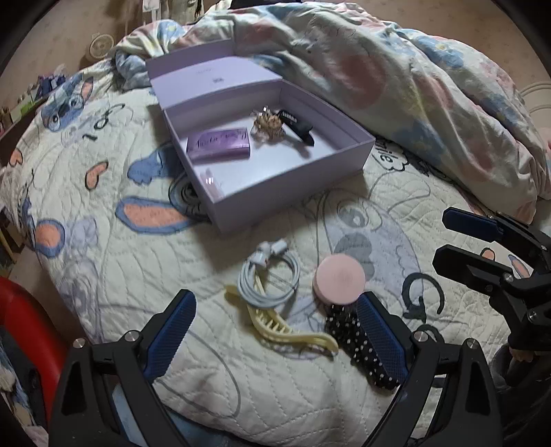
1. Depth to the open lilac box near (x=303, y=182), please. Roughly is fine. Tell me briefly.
0.22 m.
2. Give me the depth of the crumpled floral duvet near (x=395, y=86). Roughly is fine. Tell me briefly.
It's 0.27 m away.
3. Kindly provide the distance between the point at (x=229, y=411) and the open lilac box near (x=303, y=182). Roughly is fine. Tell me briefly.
I get 0.23 m.
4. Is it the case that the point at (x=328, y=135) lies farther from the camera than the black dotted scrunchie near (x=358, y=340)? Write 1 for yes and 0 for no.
1
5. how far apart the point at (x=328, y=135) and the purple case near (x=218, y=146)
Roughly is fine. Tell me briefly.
approx 0.17 m
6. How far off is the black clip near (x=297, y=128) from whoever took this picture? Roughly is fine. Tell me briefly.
Roughly 0.27 m from the viewpoint.
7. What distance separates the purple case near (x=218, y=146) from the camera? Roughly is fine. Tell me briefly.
Approximately 0.26 m.
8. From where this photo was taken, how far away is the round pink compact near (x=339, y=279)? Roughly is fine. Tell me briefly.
Around 0.19 m.
